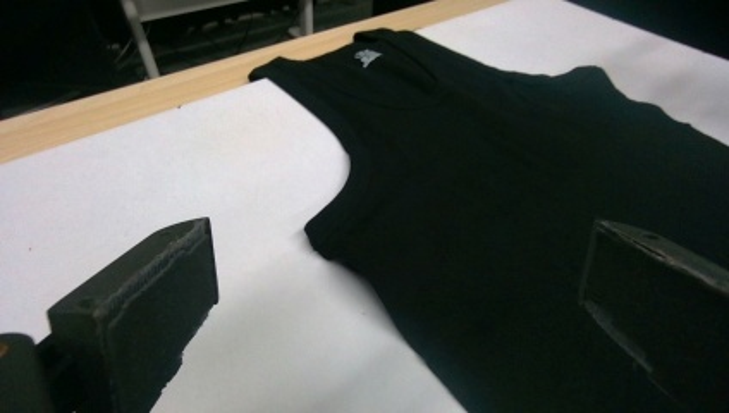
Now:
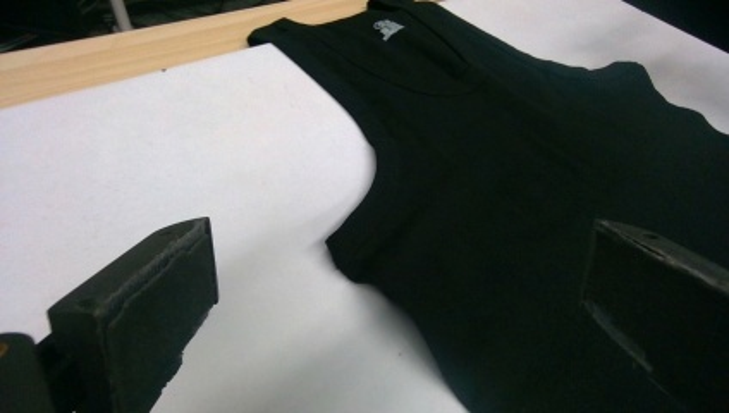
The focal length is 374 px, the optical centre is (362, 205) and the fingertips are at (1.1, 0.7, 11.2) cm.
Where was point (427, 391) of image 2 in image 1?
[385, 341]
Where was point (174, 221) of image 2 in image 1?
[175, 221]
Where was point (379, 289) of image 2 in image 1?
[346, 263]
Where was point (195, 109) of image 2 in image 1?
[203, 135]
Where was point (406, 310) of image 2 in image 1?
[369, 279]
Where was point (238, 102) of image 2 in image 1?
[238, 127]
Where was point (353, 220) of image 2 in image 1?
[327, 211]
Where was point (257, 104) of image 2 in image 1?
[253, 127]
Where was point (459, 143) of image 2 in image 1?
[425, 146]
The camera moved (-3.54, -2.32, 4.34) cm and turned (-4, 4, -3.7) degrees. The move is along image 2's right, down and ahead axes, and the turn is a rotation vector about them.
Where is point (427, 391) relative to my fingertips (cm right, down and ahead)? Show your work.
In image 1: (385, 341)
Lens distortion: small
Corrected for the turn = (385, 341) rotated by (4, -4, 3.7) degrees = (351, 312)
Shift in y = 312 - 391 = -79 px
Pixels from centre = 312 - 205 = 107 px
Depth = (focal length × move down - pixels from centre × move ahead) / shift = (374 × (-2.32) - 107 × 4.34) / (-79) = (-867.68 - 464.38) / (-79) = -1332.06 / (-79) = 16.9 cm
Right of the camera = (x - centre x) × depth / focal length = (427 - 362) × 16.9 / 374 = 2.9 cm
Down from the camera = (y - centre y) × depth / focal length = (391 - 205) × 16.9 / 374 = 8.4 cm
Offset = (right, down, depth) - fingertips = (2.9, 8.4, 16.9) - (1.1, 0.7, 11.2) = (1.8, 7.7, 5.7) cm
Between the fingers? no
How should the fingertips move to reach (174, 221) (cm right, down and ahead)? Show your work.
In image 1: (175, 221)
Lens distortion: small
Corrected for the turn = (175, 221) rotated by (4, -4, 3.7) degrees = (141, 182)
Shift in y = 182 - 221 = -39 px
Pixels from centre = 182 - 205 = -23 px
Depth = (focal length × move down - pixels from centre × move ahead) / shift = (374 × (-2.32) - (-23) × 4.34) / (-39) = (-867.68 - (-99.82)) / (-39) = -767.86 / (-39) = 19.7 cm
Right of the camera = (x - centre x) × depth / focal length = (174 - 362) × 19.7 / 374 = -9.9 cm
Down from the camera = (y - centre y) × depth / focal length = (221 - 205) × 19.7 / 374 = 0.8 cm
Offset = (right, down, depth) - fingertips = (-9.9, 0.8, 19.7) - (1.1, 0.7, 11.2) = (-11.0, 0.1, 8.5) cm
Between the fingers? no
